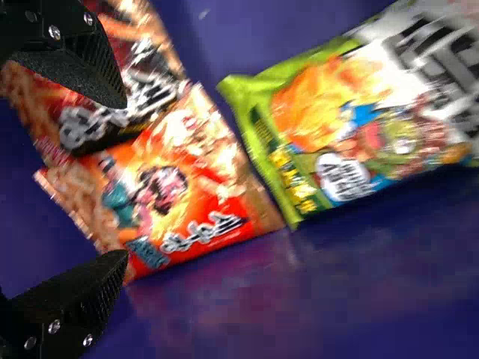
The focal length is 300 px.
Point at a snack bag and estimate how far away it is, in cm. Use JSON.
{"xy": [373, 108], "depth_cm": 23.8}
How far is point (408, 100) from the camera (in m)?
0.231
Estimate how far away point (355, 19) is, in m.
0.270
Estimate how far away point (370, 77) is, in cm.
23.9
